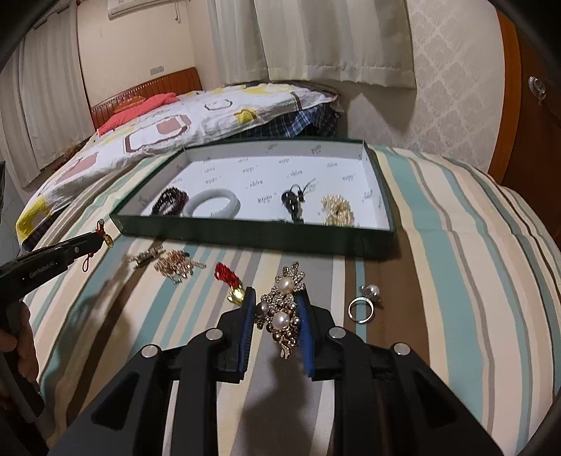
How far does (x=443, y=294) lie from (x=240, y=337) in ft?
0.546

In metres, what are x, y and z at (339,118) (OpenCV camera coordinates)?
(0.316, -0.585, 0.872)

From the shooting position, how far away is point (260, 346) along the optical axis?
134 mm

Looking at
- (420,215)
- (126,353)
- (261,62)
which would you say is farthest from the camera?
(261,62)

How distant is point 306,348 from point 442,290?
0.147m

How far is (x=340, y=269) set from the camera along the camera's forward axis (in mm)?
171

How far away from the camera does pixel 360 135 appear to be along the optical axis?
2.754ft

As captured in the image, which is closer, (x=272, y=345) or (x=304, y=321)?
(x=304, y=321)

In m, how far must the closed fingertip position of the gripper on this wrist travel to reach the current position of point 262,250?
0.073

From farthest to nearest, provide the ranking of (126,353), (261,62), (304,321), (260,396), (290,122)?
1. (261,62)
2. (290,122)
3. (126,353)
4. (260,396)
5. (304,321)

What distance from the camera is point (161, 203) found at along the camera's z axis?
26.3 centimetres

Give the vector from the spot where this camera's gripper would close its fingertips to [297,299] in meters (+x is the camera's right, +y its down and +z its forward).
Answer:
(0.010, -0.007, -0.026)

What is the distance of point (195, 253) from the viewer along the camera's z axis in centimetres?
20.4

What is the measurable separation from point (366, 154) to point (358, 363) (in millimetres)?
292

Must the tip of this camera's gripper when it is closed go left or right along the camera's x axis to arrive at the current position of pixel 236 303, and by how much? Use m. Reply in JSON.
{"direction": "left", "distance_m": 0.030}

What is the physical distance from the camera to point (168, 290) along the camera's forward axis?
0.174m

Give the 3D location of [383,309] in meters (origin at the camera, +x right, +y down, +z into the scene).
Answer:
(0.082, 0.051, 0.139)

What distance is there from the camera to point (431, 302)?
132 millimetres

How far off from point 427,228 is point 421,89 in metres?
0.684

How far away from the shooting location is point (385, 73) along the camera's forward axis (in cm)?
47.8

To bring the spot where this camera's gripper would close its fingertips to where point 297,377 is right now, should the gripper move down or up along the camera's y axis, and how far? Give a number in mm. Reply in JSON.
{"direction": "down", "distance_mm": 50}

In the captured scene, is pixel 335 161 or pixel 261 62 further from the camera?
pixel 261 62

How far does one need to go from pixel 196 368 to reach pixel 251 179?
0.883ft

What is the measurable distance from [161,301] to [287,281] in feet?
0.404

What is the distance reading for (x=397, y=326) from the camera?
127mm

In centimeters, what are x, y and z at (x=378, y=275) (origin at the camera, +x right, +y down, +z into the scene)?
(8.7, 2.9, 16.1)

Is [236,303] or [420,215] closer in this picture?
[236,303]
